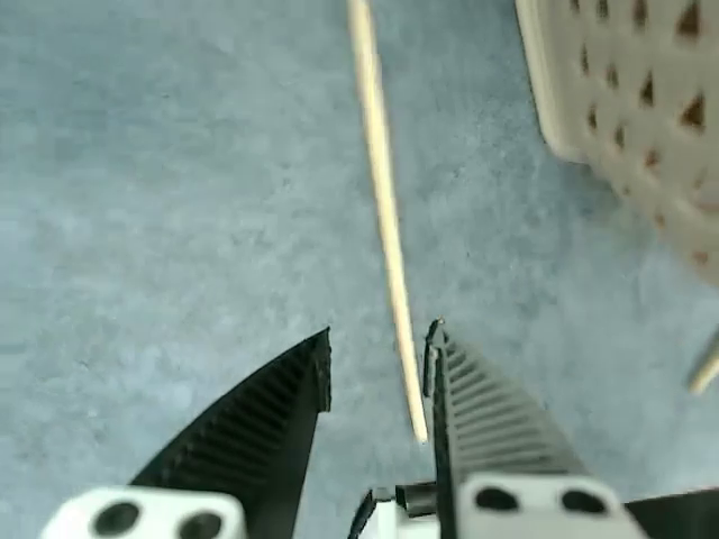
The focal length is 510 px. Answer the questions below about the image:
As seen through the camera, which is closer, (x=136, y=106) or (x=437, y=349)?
(x=437, y=349)

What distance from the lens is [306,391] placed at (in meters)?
0.11

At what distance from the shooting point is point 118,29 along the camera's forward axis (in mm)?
146

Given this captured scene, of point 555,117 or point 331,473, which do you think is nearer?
point 555,117

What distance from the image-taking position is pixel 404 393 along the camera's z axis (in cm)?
22.0

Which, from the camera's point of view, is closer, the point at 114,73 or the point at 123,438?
the point at 114,73

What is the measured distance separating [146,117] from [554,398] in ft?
0.64

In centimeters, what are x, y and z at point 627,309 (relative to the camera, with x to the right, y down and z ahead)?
(10.6, 1.7, 19.8)

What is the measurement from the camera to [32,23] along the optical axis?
0.14 metres

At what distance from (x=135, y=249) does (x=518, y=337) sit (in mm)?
150

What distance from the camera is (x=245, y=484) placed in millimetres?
83

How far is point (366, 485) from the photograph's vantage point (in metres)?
0.25

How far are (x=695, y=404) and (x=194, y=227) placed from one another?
225 millimetres

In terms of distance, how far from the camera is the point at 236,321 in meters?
0.20

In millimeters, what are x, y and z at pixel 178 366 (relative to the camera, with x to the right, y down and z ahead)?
(-73, 42, 210)

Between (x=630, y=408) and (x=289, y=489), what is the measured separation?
0.19m

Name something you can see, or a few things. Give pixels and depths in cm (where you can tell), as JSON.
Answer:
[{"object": "chopstick", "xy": [383, 215], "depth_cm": 17.6}, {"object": "basket wall", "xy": [640, 101]}]

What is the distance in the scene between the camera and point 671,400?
22.2 cm
